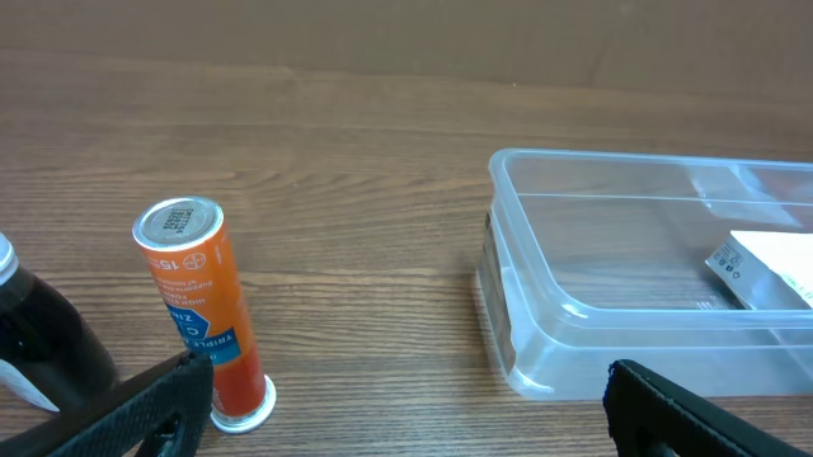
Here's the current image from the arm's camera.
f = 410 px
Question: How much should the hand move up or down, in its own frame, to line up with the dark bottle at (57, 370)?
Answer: 0.061 m down

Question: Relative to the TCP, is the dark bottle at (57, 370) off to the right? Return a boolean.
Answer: False

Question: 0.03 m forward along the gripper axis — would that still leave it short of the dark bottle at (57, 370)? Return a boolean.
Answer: True

